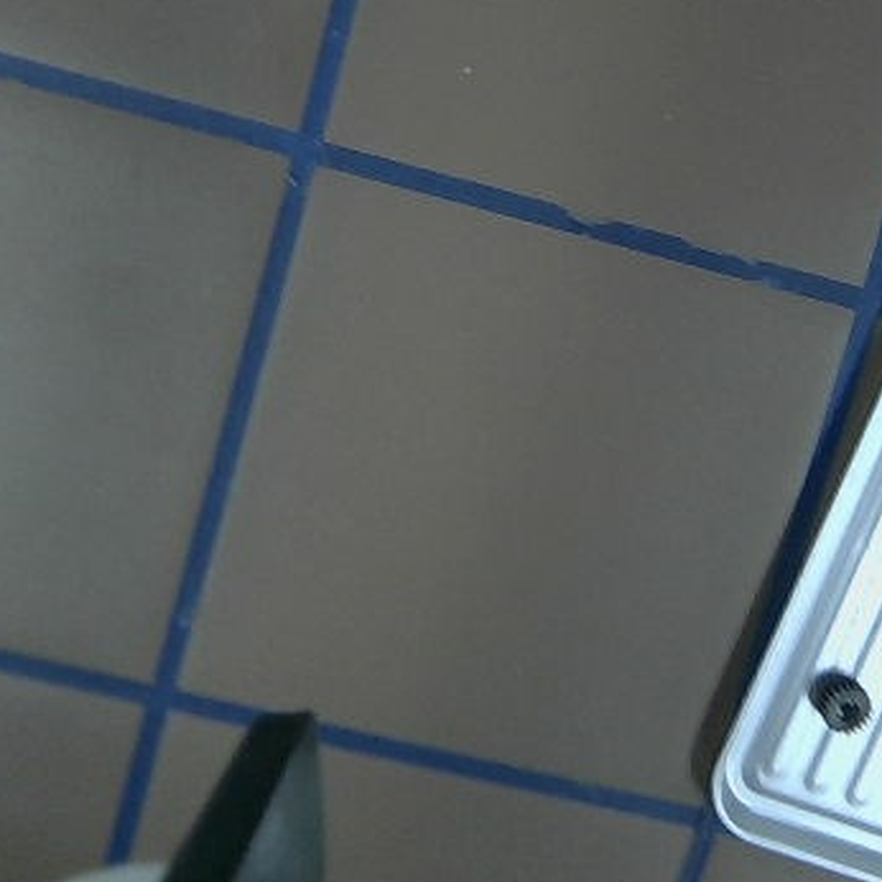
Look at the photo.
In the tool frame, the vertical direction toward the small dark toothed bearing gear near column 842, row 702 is down.
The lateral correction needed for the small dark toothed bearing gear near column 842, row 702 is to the right.
